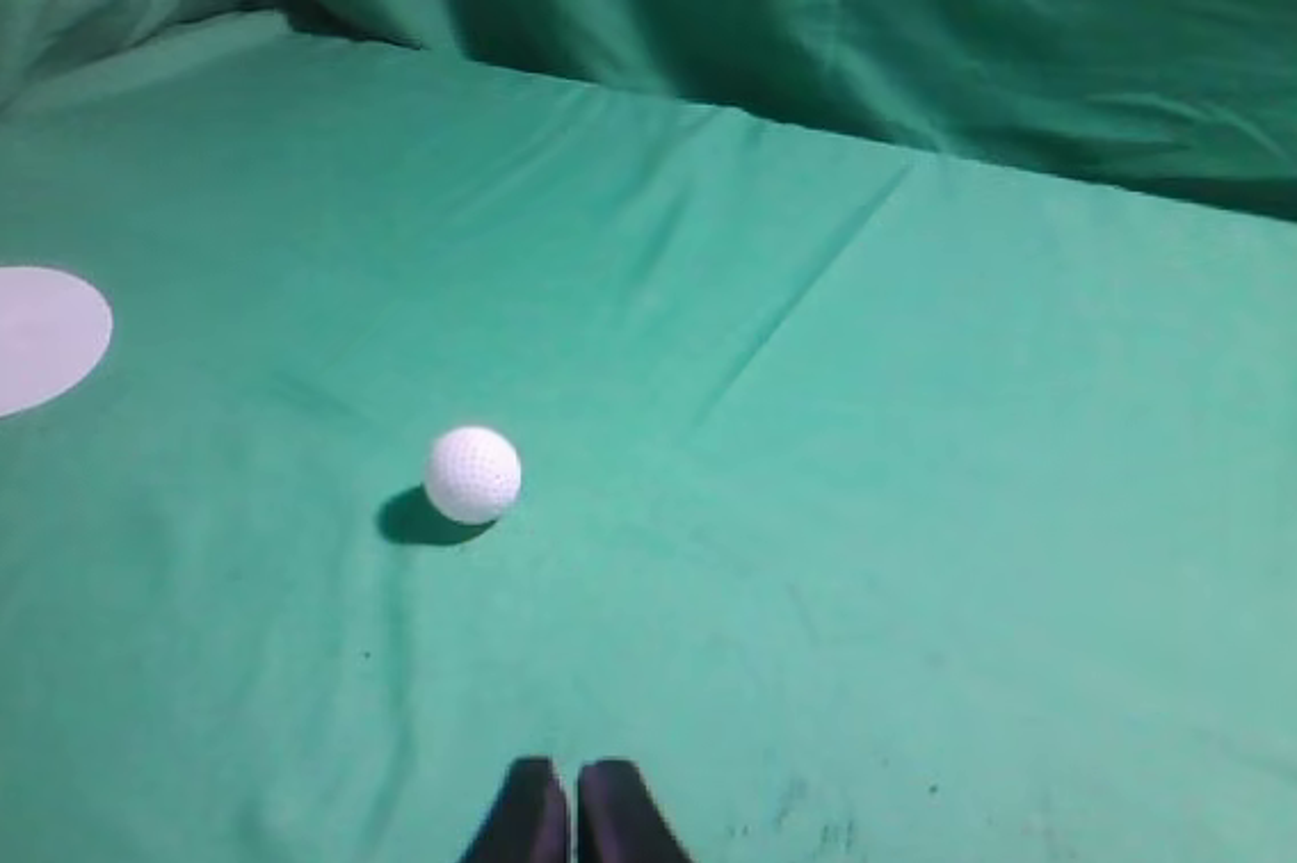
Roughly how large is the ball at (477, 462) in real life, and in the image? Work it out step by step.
True size ≈ 4.0 cm
Opposite edges: (462, 525), (486, 427)
Apparent size = √((486 − 462)² + (525 − 427)²) = 101 px
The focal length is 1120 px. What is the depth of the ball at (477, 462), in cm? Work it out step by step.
Distance = focal length × true size / apparent size = 1120 × 4.0 / 101 = 44.4 cm
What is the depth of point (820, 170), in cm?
64.9
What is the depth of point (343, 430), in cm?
51.6
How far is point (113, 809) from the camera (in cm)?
38.2
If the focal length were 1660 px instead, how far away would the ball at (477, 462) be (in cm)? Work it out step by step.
Distance = focal length × true size / apparent size = 1660 × 4.0 / 101 = 65.7 cm
